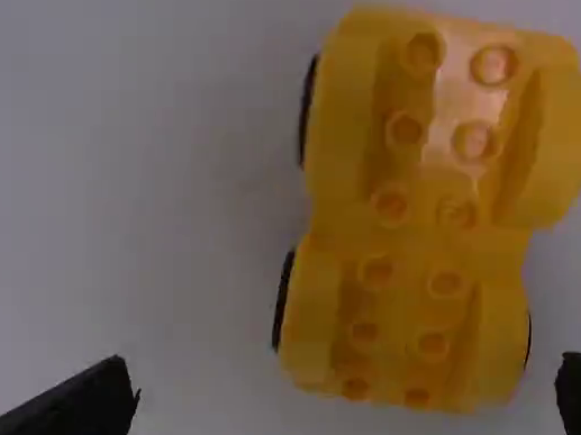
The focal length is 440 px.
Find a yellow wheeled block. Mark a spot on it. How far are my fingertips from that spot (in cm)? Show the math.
Where the fingertips would meet: at (346, 379), depth: about 9.5 cm
Yellow wheeled block: at (448, 132), depth: about 9.1 cm
Ahead = object depth - fingertip depth = 9.1 - 9.5 = -0.4 cm
Right of the fingertips: about 2.1 cm
Down from the fingertips: about -5.3 cm
Total distance = sqrt(ahead^2 + right^2 + down^2) = sqrt((-0.4)^2 + 2.1^2 + (-5.3)^2) = 5.7 cm
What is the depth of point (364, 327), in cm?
10.1
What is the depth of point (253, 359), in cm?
14.0
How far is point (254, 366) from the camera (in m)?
0.141
